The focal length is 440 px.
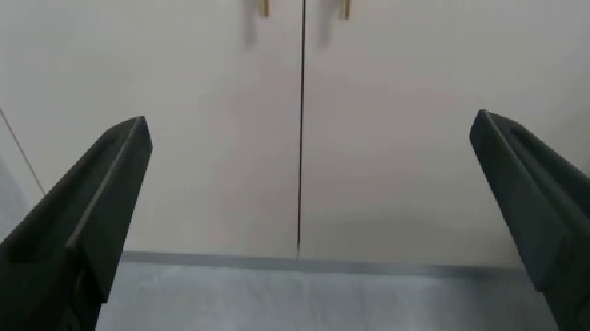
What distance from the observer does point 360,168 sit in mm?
604

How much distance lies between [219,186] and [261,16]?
0.281 meters

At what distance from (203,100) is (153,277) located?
44.7 cm

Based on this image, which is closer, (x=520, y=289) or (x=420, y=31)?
(x=420, y=31)

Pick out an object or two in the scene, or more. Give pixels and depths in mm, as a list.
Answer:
- cabinet doors (302,61): 492 mm

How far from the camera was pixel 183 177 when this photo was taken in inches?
24.43

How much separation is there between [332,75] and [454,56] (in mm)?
138

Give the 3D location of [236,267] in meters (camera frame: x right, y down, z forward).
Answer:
(-0.115, 0.198, 0.840)

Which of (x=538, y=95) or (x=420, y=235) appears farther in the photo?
(x=420, y=235)

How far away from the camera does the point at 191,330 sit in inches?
30.11

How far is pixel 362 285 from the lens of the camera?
2.709 feet

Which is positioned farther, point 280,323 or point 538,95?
point 280,323

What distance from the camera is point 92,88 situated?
0.518m

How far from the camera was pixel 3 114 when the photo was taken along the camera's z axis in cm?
55.0

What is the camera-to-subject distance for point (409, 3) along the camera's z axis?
1.445ft

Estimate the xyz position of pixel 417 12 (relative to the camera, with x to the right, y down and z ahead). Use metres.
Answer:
(0.128, -0.160, 0.447)

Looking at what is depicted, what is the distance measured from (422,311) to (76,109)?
26.19 inches

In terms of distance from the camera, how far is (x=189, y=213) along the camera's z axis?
67.6 centimetres
